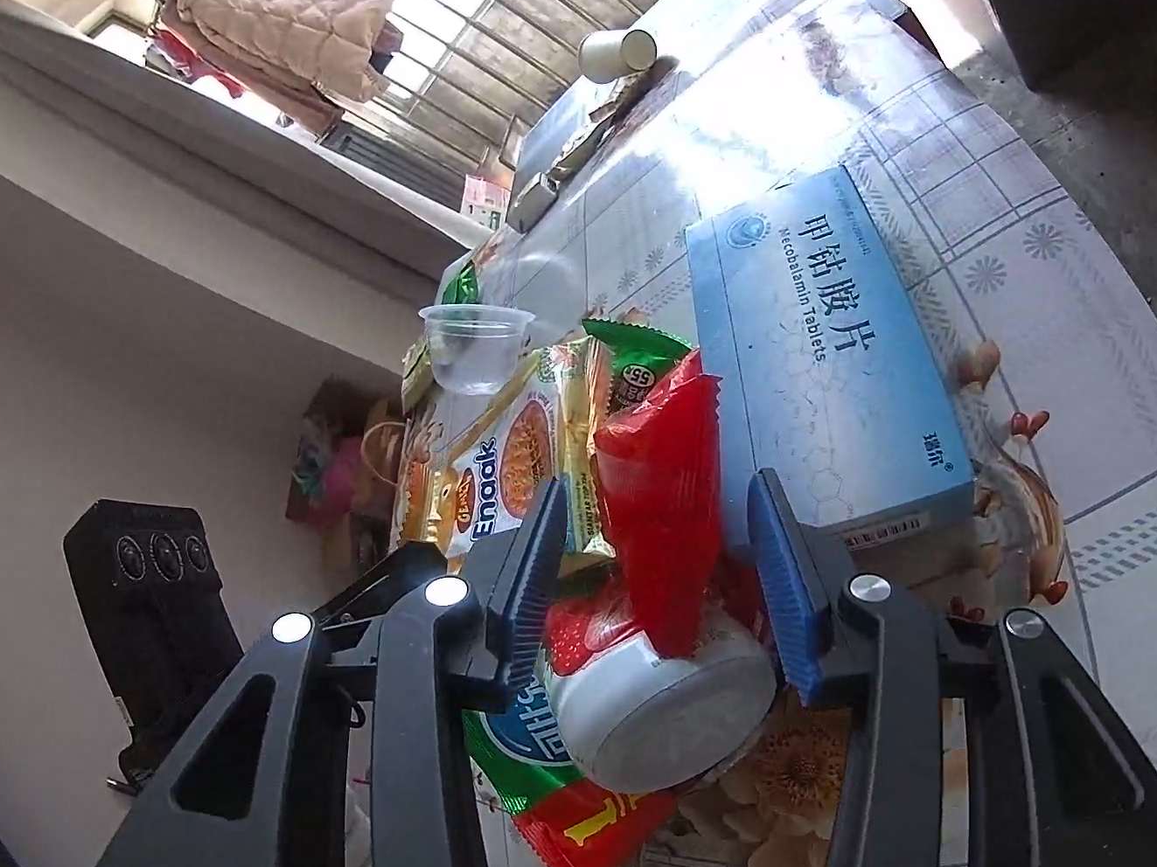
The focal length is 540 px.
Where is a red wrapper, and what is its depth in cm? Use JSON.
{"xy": [667, 489], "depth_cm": 12.2}
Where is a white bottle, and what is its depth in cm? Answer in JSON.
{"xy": [658, 708], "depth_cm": 11.1}
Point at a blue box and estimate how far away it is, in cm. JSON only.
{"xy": [825, 376], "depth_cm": 15.0}
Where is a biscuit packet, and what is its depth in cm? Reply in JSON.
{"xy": [501, 472], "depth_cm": 18.6}
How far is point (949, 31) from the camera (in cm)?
76.1
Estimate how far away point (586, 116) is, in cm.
64.2
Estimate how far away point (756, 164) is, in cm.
27.5
